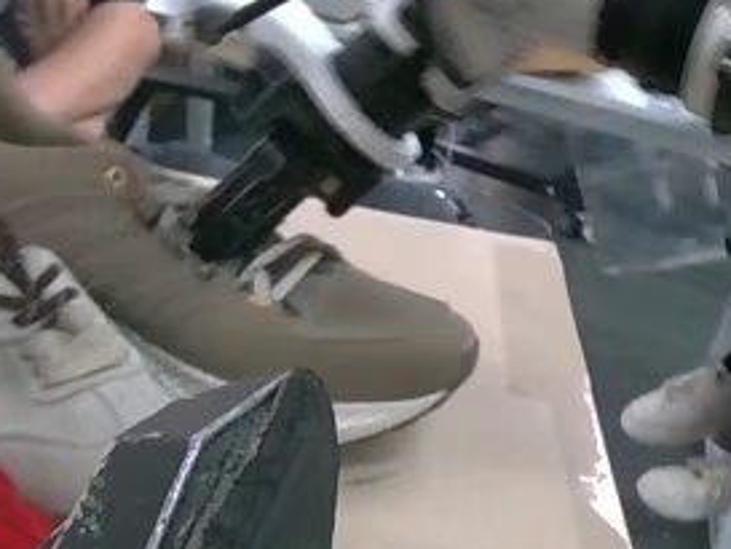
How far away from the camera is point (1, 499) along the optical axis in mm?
305

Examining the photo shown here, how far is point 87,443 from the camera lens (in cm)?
34.3

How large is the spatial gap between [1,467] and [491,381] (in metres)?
0.240

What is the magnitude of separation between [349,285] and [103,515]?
36.4cm

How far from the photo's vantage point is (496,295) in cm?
61.0

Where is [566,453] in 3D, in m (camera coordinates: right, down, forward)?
(0.089, 0.078, 0.456)

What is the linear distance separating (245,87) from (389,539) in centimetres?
18.6

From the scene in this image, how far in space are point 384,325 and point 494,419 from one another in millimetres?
89

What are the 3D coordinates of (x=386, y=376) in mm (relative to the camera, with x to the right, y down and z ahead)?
(10, 39, 408)

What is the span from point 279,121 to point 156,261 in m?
0.070

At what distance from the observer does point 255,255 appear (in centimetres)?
42.9

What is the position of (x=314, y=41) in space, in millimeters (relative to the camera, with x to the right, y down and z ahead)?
(-17, -88, 410)

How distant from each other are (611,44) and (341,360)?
15.1 centimetres

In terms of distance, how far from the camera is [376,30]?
397 mm

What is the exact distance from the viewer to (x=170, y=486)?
72mm

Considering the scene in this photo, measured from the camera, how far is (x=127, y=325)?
15.67 inches

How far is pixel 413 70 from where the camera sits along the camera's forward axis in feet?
1.308

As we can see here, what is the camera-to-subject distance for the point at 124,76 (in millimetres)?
1166
